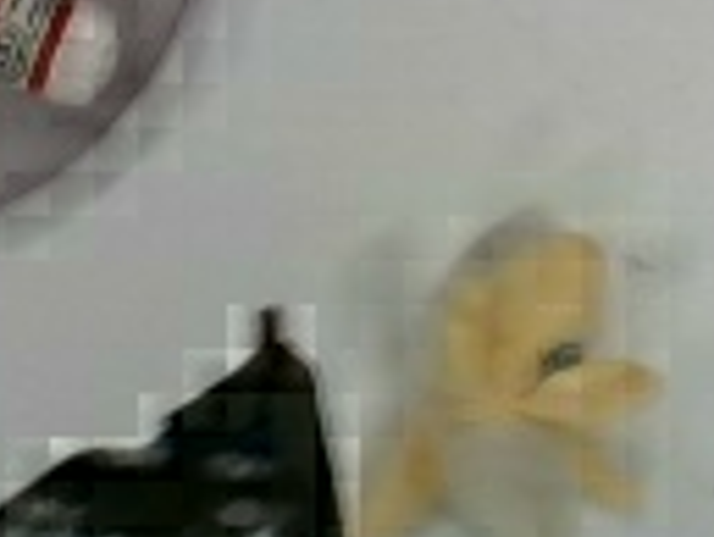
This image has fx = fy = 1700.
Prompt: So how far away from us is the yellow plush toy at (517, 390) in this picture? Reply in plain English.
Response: It's roughly 0.575m from the lens.

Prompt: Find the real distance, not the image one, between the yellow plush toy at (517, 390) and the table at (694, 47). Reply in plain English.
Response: I'd say 0.128m.

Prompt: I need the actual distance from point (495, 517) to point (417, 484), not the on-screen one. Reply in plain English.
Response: Around 0.028m, point to point.

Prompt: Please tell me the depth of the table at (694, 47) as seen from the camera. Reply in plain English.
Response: It's about 0.573m away.

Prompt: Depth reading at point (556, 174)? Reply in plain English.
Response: I'd estimate 0.572m.

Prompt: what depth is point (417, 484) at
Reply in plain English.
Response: The camera is 0.574m from point (417, 484).

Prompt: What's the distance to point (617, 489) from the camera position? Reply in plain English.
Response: 0.581m.

